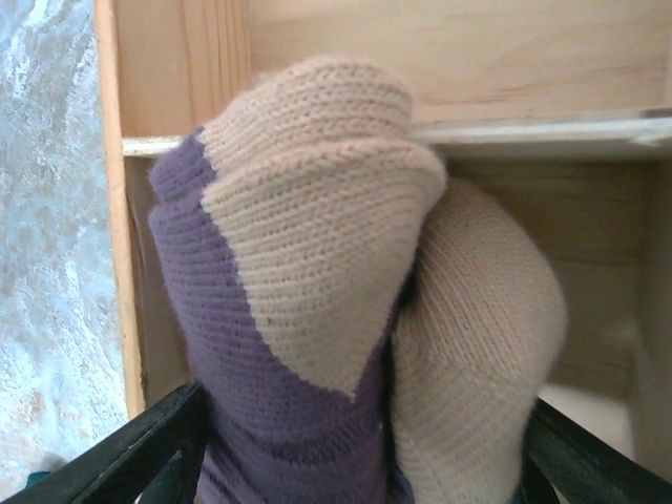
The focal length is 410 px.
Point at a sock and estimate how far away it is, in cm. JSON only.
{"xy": [297, 200], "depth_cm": 5.8}
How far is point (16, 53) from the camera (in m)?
0.172
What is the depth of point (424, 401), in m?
0.069
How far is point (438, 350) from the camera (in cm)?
6.7
